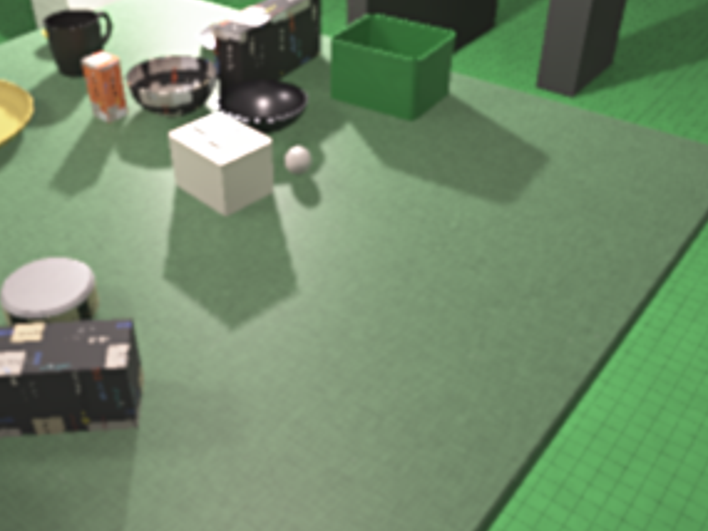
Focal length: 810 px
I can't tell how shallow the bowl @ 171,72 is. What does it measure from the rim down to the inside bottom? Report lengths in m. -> 0.045 m
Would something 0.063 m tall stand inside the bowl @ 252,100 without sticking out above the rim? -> nope
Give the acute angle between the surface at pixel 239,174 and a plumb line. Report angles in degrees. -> 0 deg
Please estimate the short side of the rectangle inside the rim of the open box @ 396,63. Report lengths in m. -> 0.103 m
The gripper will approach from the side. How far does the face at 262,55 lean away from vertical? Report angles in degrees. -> 0 deg
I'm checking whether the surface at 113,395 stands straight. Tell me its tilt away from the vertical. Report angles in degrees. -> 0 deg
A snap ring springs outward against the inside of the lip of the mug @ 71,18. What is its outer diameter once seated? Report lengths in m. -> 0.077 m
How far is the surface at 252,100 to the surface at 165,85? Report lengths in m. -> 0.138 m
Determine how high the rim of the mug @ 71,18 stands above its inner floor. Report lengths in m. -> 0.074 m
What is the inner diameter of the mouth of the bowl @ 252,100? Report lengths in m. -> 0.114 m
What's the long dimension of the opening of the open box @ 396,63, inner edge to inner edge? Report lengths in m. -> 0.130 m
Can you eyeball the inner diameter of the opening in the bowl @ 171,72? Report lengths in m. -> 0.117 m
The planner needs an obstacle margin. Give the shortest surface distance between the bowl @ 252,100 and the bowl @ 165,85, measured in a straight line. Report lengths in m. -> 0.018 m
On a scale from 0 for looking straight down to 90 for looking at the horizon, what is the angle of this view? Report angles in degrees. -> 52 deg
